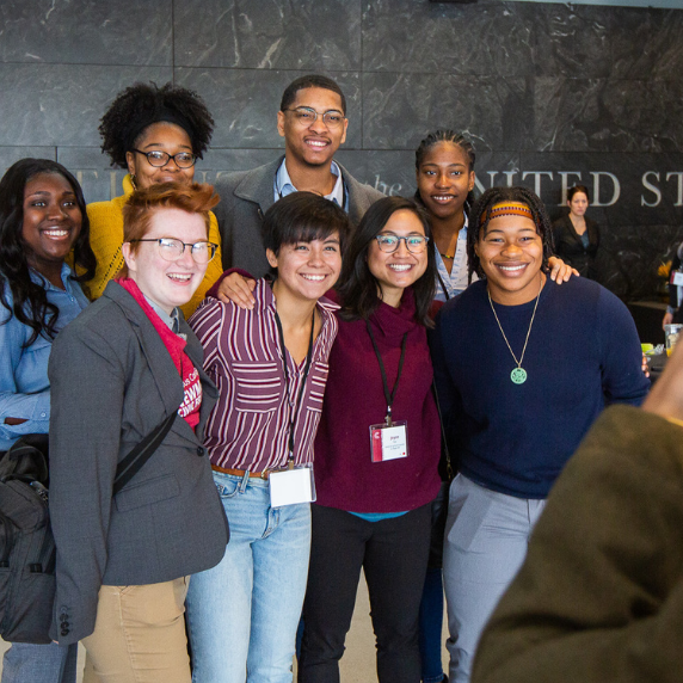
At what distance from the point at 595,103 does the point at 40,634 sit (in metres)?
7.41

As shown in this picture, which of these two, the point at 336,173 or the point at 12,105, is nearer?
the point at 336,173

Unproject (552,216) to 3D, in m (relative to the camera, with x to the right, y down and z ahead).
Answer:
(1.98, -1.17, 7.52)

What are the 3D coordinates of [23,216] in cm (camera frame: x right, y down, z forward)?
(-71, -28, 181)

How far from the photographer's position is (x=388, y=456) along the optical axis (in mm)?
1815

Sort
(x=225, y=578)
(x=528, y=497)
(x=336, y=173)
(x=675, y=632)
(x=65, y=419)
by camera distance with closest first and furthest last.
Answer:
(x=675, y=632)
(x=528, y=497)
(x=65, y=419)
(x=225, y=578)
(x=336, y=173)

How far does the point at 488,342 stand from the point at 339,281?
2.04 feet

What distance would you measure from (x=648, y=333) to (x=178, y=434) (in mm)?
3902

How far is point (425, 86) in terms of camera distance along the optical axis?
7473mm

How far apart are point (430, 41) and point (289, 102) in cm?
556

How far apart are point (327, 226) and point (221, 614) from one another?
2.99 feet

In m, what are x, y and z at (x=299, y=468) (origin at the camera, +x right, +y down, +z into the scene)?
(-0.10, 0.29, 1.86)

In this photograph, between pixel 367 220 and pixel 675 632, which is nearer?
pixel 675 632

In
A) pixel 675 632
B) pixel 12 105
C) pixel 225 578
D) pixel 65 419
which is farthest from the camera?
pixel 12 105

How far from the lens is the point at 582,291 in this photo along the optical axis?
5.04ft

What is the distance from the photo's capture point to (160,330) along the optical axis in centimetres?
154

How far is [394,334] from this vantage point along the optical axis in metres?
1.99

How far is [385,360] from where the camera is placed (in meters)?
1.95

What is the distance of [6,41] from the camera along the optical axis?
679 cm

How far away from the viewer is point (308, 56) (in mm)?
7301

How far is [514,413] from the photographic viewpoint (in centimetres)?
136

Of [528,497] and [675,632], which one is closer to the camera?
[675,632]

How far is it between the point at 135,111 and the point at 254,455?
3.55 ft
